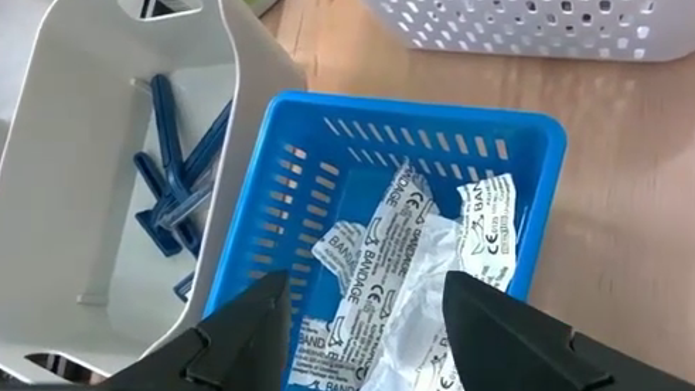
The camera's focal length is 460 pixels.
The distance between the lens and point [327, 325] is 0.193 m.
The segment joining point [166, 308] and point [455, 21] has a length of 0.215 m.
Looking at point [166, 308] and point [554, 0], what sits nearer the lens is point [554, 0].
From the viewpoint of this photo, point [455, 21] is 0.185 m away.
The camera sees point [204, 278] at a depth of 0.188 m.
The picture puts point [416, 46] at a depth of 0.219 m.
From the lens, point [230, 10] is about 0.195 m away.
